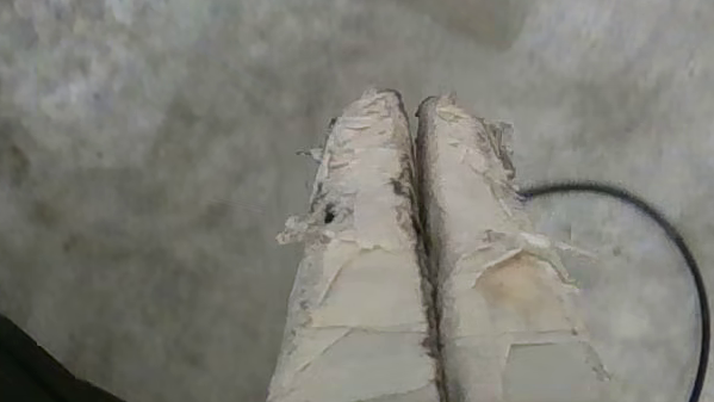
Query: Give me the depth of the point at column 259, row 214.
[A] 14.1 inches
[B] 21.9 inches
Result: [B] 21.9 inches
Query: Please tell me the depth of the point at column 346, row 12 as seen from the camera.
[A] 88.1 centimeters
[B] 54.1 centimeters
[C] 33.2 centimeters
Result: [B] 54.1 centimeters
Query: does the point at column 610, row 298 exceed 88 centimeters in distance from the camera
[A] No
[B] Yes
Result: [A] No
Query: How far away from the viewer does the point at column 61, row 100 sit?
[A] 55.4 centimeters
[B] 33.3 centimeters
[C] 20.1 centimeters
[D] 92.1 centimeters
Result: [A] 55.4 centimeters
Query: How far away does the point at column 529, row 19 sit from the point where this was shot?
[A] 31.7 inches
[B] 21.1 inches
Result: [B] 21.1 inches
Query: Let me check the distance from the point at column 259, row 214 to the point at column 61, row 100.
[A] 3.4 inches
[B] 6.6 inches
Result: [B] 6.6 inches
